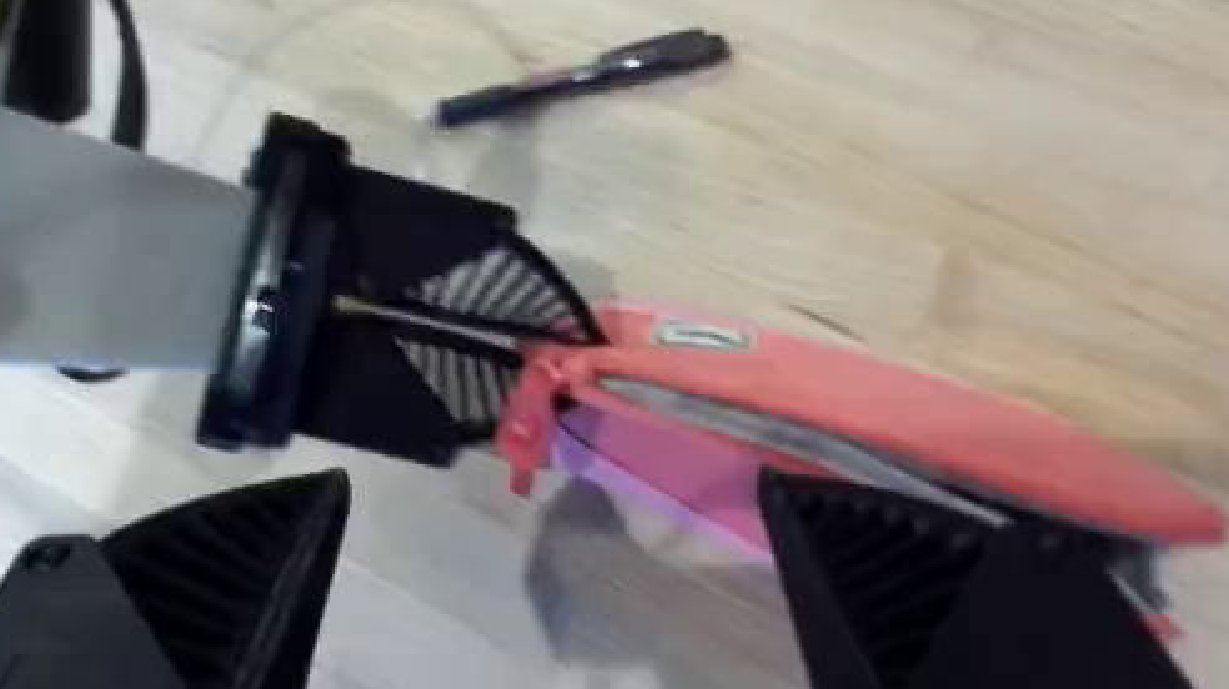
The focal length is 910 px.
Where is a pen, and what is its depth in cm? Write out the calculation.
Position in the image: (683, 51)
Opposite edges: (434, 113), (725, 41)
Size in the image = √((725 - 434)² + (113 - 41)²) = 300 px
Physical size ≈ 12.8 cm
Depth = focal length × physical size / size in the image = 910 × 12.8 / 300 = 38.8 cm
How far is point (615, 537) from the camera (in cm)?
38.1
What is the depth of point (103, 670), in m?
0.124
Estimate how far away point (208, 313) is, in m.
0.257
